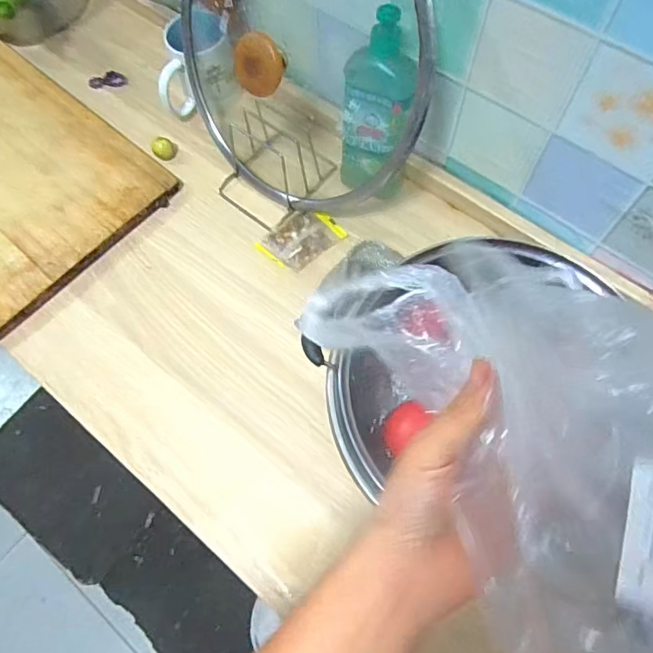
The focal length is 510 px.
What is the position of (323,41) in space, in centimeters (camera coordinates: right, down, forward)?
(-0.3, -33.2, 59.9)

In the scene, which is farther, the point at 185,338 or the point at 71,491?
the point at 71,491

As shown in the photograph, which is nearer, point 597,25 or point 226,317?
point 597,25

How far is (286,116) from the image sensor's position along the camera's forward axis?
64.6 centimetres

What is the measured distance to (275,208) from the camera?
0.65m

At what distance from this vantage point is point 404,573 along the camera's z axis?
8.91 inches

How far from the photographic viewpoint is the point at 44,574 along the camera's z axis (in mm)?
1153

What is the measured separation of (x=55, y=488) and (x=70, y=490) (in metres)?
0.04

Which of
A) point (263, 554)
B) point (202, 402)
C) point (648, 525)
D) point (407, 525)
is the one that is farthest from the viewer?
point (202, 402)

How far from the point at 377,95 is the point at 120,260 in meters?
0.36

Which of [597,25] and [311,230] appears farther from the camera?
[311,230]

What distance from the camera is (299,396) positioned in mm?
553

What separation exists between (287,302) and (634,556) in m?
0.47

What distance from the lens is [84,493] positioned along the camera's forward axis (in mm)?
1213

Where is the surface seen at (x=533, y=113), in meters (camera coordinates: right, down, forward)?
(0.200, -0.206, 0.496)

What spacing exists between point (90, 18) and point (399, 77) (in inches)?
23.02

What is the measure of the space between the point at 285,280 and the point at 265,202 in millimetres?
120

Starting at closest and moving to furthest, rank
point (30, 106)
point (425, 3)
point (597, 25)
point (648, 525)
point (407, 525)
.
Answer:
1. point (648, 525)
2. point (407, 525)
3. point (597, 25)
4. point (425, 3)
5. point (30, 106)

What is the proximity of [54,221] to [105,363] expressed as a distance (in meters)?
0.20

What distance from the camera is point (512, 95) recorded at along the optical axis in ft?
1.63

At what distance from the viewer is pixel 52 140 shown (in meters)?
0.69

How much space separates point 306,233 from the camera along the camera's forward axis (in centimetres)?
62.3

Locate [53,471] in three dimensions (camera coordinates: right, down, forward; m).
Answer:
(-0.648, 0.345, 1.220)
